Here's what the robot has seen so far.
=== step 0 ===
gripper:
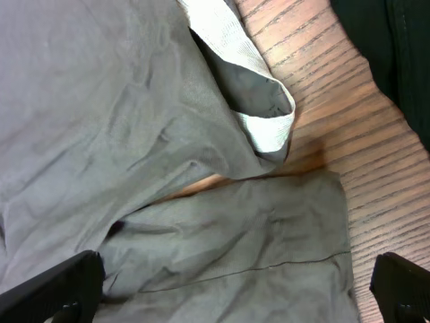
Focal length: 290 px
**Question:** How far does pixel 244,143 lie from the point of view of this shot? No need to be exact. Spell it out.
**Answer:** seventeen centimetres

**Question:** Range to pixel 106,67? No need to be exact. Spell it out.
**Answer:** nineteen centimetres

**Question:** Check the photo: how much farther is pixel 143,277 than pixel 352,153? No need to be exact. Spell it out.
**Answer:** five centimetres

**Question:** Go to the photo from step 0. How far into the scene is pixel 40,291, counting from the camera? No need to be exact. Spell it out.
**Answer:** seven centimetres

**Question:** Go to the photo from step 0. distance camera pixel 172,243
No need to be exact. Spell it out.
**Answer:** twenty centimetres

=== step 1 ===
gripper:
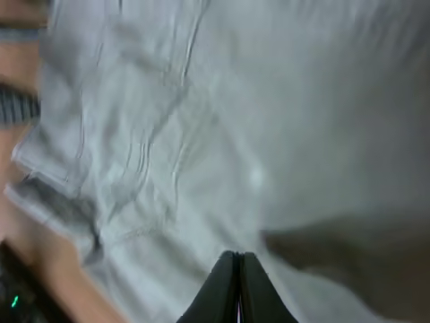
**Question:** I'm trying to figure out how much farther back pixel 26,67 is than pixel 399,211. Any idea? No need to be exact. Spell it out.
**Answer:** twenty-one centimetres

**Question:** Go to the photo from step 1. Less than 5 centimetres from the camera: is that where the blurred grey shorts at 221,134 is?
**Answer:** no

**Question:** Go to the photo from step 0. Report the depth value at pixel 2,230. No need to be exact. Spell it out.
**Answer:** twenty-five centimetres

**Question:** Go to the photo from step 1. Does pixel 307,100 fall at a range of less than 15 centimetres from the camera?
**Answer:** yes

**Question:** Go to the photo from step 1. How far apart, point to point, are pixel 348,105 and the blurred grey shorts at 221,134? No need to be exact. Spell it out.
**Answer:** six centimetres

